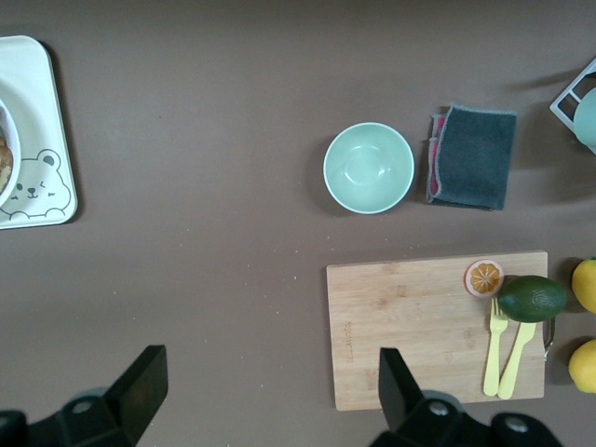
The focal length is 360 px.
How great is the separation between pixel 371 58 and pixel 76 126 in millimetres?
442

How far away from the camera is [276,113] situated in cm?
52.2

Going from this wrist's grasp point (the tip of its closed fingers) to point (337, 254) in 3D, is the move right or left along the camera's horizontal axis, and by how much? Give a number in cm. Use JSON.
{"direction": "right", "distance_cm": 6.8}

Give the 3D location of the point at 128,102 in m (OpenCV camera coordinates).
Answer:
(-0.251, -0.179, 0.524)

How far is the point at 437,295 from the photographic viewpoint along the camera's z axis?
1.777 ft

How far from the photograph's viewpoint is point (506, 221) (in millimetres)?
536

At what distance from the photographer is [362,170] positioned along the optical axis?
51.7 cm

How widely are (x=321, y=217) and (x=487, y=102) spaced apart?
11.38 inches

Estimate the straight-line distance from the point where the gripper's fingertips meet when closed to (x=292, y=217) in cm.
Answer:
38.6

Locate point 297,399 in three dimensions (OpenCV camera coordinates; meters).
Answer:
(-0.004, 0.286, 0.586)

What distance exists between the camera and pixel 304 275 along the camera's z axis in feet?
1.82

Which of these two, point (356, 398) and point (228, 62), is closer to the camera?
point (228, 62)

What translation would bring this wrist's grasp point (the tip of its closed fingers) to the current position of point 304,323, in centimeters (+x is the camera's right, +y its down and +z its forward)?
(1.8, 9.5, 40.3)

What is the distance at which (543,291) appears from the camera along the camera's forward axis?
1.564 feet

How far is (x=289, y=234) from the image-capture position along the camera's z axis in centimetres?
54.7

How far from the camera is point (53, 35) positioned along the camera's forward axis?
513 millimetres

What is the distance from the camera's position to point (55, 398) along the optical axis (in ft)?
1.94

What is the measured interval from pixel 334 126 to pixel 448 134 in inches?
6.26

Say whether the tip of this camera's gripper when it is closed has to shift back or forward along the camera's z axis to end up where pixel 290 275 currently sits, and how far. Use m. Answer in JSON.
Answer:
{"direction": "forward", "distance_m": 0.392}

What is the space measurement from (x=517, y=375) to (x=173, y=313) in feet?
1.80

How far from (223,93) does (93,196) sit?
251 mm

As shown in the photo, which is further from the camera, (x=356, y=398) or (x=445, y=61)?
(x=356, y=398)

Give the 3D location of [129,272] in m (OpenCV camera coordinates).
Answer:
(-0.266, 0.074, 0.561)

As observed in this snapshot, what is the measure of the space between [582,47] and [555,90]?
6.5 centimetres
